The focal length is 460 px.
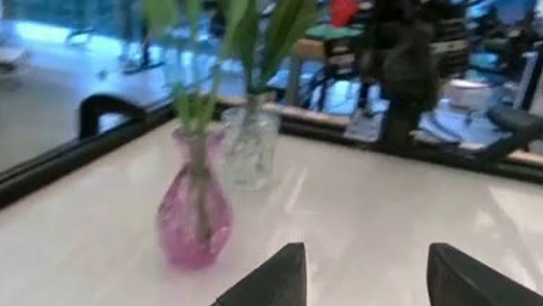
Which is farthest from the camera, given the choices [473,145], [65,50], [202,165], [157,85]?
[65,50]

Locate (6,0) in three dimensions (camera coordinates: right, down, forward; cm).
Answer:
(-263.9, -151.4, 503.8)

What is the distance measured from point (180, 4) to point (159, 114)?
0.41 meters

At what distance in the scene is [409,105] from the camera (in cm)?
69.5

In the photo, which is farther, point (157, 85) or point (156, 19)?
point (157, 85)

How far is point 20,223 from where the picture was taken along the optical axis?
428 mm

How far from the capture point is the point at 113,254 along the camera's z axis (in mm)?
398

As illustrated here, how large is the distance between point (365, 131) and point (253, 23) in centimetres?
34.4

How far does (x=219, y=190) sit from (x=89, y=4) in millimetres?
5183

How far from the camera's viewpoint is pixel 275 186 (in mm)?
562

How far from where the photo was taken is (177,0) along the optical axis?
13.13 inches

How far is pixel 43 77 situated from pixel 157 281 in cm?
414.5

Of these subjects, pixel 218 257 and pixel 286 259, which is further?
pixel 218 257

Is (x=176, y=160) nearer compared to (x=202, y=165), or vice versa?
(x=202, y=165)

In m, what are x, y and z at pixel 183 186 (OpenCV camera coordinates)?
(-0.067, 0.026, 0.365)

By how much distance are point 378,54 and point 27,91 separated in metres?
3.64

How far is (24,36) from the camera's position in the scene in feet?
16.62

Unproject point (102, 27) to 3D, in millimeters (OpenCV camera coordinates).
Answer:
(-1726, -1284, 5068)

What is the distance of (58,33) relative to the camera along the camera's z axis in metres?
5.11

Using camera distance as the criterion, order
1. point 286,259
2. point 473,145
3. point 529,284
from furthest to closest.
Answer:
point 473,145 > point 529,284 > point 286,259

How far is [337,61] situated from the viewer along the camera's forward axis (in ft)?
1.96

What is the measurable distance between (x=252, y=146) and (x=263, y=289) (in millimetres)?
459

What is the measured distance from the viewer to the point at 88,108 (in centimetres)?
68.6
